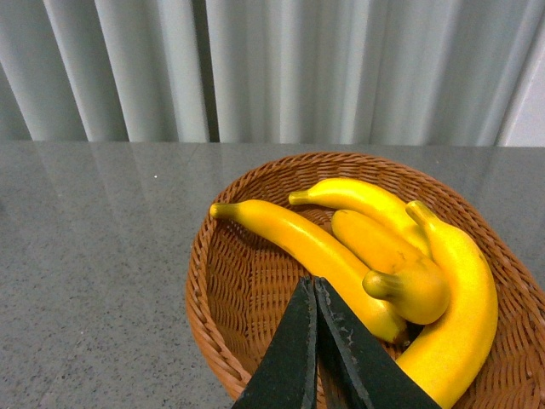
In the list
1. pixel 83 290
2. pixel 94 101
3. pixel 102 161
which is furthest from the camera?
pixel 94 101

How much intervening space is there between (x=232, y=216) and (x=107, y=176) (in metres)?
0.307

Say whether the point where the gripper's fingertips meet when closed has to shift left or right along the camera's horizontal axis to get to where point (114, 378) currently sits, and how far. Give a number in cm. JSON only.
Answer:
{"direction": "left", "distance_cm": 12.7}

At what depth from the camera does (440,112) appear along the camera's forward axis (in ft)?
1.992

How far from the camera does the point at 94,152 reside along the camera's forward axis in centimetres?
60.6

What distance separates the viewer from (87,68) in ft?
1.923

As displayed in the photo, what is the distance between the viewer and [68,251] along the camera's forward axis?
1.221ft

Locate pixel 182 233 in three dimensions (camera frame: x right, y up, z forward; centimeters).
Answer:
(-10.7, -2.9, 40.0)

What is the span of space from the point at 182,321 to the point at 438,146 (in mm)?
549

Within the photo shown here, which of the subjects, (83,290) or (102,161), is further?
(102,161)

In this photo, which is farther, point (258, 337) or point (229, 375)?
point (258, 337)

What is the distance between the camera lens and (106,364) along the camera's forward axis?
261 mm

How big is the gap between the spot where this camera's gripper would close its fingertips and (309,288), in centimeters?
1.1

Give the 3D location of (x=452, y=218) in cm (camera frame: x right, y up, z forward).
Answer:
(17.6, -1.0, 33.2)

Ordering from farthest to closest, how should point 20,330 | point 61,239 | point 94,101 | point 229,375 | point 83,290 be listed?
point 94,101 → point 61,239 → point 83,290 → point 20,330 → point 229,375

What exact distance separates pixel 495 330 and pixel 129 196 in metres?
0.439

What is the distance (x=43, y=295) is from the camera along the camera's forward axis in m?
0.320

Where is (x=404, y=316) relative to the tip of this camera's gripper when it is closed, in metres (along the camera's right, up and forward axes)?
(0.077, -0.047, 0.117)

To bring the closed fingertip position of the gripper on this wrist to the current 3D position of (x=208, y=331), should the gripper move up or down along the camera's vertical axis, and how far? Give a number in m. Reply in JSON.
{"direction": "down", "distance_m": 0.052}

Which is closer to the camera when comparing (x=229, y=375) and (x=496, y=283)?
(x=229, y=375)

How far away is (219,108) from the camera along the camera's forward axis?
0.610 m

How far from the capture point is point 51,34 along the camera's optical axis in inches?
22.69

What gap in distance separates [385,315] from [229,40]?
48.6 centimetres

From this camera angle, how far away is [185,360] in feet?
0.864

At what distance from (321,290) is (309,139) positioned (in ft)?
1.925

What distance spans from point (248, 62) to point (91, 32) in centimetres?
26.8

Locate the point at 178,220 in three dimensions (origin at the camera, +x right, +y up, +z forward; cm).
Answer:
(-11.8, -1.4, 42.2)
